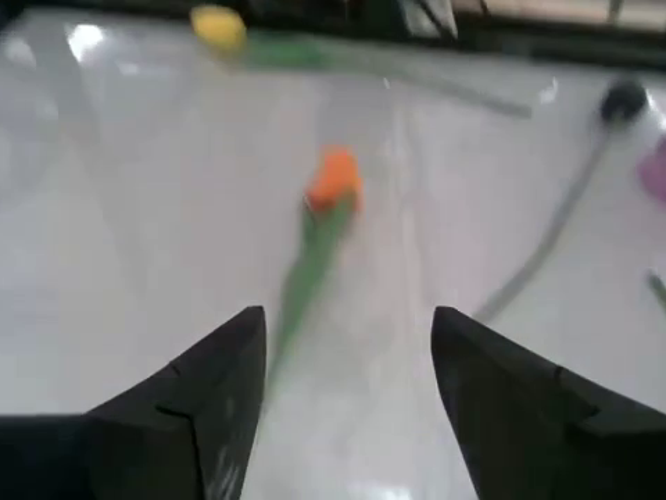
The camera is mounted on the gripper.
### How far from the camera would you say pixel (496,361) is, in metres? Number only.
0.077

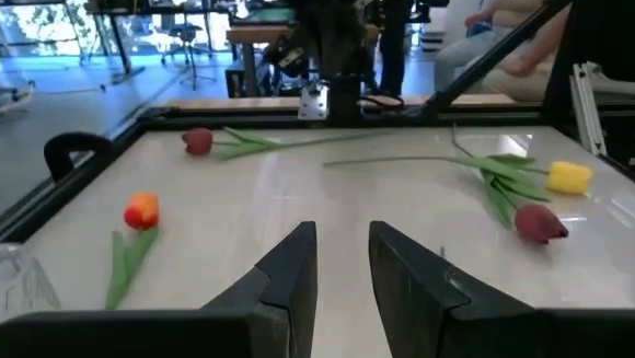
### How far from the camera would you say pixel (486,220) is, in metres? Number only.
0.407

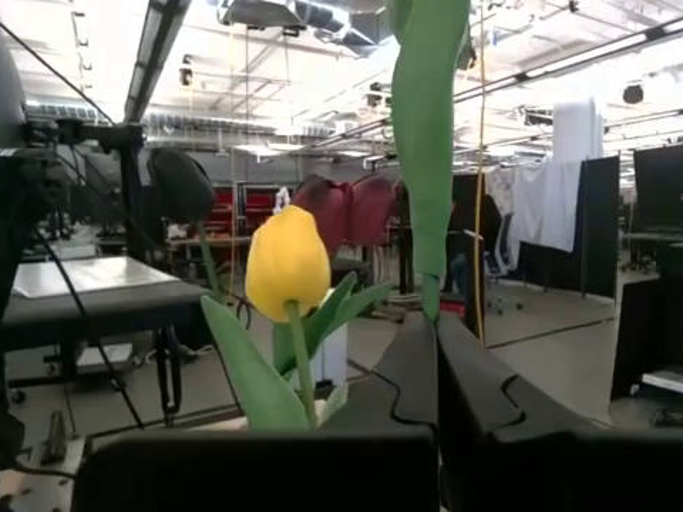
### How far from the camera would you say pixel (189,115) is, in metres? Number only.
5.057

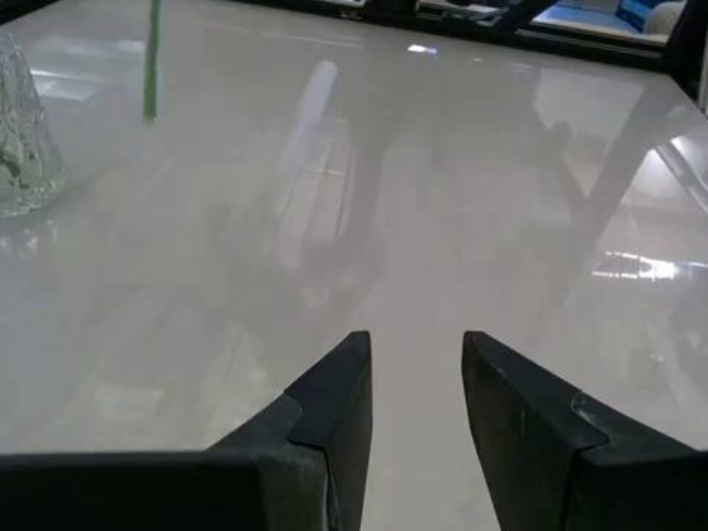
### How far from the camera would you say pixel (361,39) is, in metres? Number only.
0.577

